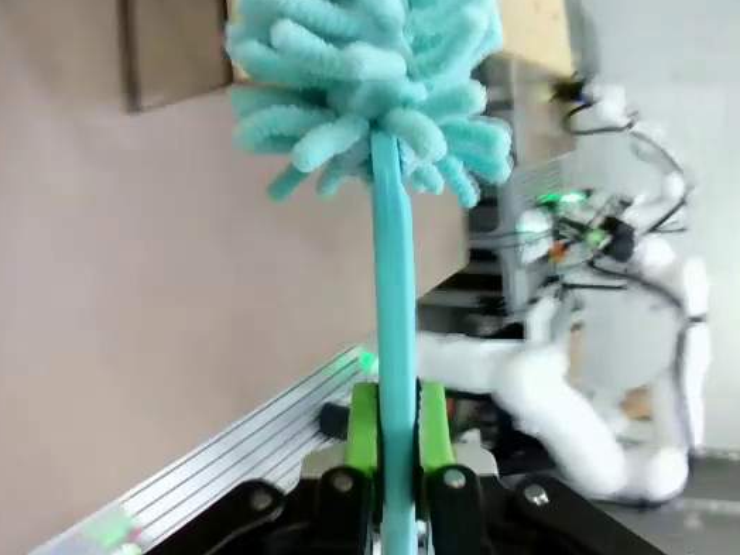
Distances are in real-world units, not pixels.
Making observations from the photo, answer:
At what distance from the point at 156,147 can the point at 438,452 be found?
0.477 meters

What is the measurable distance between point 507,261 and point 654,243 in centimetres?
109.3

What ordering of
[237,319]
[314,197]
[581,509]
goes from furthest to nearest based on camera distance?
[314,197], [237,319], [581,509]

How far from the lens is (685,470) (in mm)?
819

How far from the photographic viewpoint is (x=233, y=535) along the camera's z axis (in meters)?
0.089

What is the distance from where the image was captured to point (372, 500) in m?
0.100

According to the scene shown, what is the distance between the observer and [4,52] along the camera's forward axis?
1.089 feet

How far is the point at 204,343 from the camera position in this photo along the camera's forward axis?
56.6cm

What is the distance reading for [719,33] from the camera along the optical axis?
2.415 meters

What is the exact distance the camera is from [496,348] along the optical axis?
40.50 inches

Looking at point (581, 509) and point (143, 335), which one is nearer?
point (581, 509)

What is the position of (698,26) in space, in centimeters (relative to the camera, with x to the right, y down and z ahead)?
(206.7, -157.0, 247.6)

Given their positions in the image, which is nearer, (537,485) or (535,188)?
(537,485)

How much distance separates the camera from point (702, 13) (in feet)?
7.979

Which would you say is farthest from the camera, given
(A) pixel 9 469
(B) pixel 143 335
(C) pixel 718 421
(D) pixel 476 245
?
(C) pixel 718 421

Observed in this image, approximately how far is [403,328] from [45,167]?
414 mm

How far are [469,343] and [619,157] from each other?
8.490ft

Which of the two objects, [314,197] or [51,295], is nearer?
[51,295]

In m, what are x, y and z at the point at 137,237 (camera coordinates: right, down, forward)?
(-0.235, -0.040, 0.483)

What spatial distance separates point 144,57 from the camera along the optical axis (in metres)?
0.460

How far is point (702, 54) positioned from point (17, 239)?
3495 millimetres

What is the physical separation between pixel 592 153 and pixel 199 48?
3120 mm

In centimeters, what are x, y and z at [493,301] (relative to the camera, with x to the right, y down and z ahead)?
(53.7, 10.5, 218.7)
